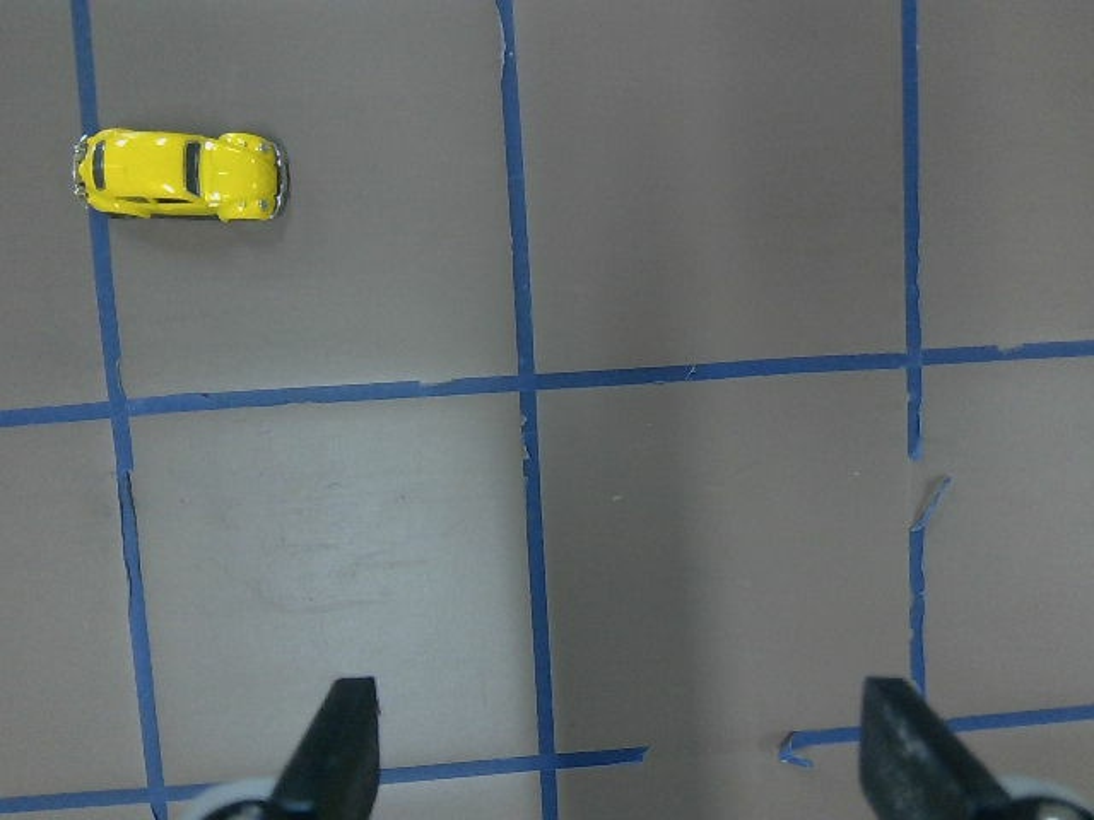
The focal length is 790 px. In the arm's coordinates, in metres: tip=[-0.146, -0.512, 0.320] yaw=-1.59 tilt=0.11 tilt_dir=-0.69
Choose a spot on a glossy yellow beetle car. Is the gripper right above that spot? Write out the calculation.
Glossy yellow beetle car: at (229, 178)
Going straight down, the gripper lands at: (539, 494)
Gap right in the picture ≈ -0.167 m
Gap up in the picture ≈ 0.184 m
Picture right, in the arm's axes = (cos(yaw), sin(yaw)) = (cos(-1.59), sin(-1.59)) = (-0.019, -1.000)
Picture up, in the arm's axes = (-sin(yaw), cos(yaw)) = (1.000, -0.019)
Move = gap right · picture right + gap up · picture up = -0.167 · (-0.019, -1.000) + 0.184 · (1.000, -0.019) = (0.187, 0.164) m
New position = tip + move = (-0.146, -0.512) + (0.187, 0.164) = (0.041, -0.348) m
Distance to move = √(0.187² + 0.164²) = 0.249 m
Lined up (within 0.02 m)? 0.249 ≥ 0.02, so no
